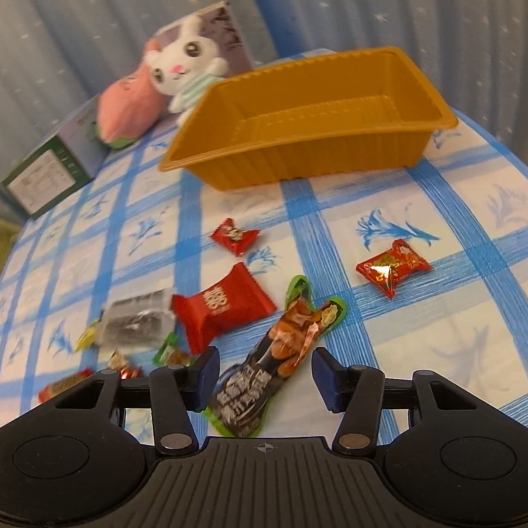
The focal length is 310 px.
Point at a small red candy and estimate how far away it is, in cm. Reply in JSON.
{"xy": [235, 236], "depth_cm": 25.4}
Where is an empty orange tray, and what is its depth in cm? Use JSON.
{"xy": [306, 118], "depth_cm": 35.0}
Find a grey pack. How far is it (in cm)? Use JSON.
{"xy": [138, 319], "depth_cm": 23.3}
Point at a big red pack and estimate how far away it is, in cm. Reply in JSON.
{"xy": [221, 305], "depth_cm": 20.8}
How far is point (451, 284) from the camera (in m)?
0.182
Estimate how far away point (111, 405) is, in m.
0.068
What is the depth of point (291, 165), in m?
0.270
